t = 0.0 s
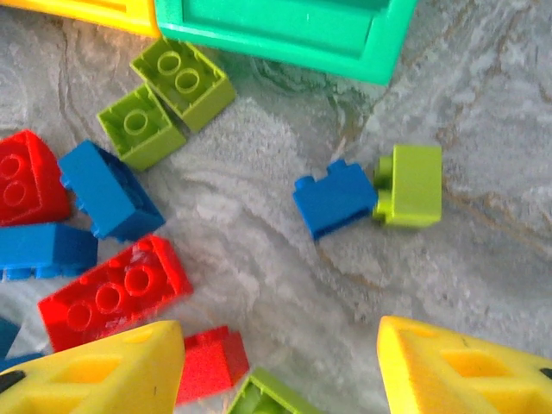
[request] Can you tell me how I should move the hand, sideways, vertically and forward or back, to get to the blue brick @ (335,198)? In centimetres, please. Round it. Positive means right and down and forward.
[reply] (+2, -1, +6)
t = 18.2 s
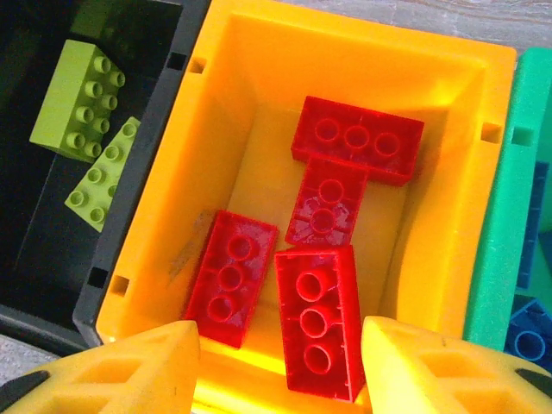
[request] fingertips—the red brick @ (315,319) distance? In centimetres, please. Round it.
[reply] 7
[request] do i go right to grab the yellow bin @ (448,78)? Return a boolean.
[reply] true
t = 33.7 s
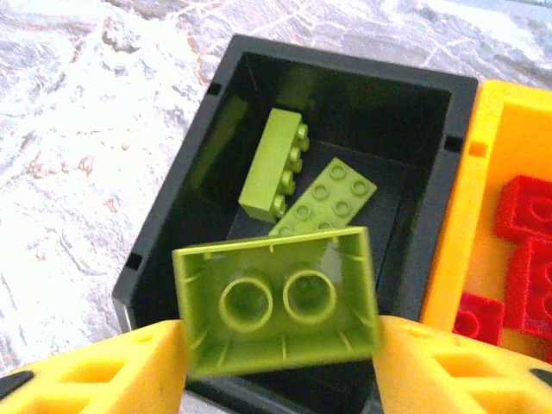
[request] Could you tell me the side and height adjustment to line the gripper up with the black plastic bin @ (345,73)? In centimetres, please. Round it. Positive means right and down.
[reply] (+3, -6)
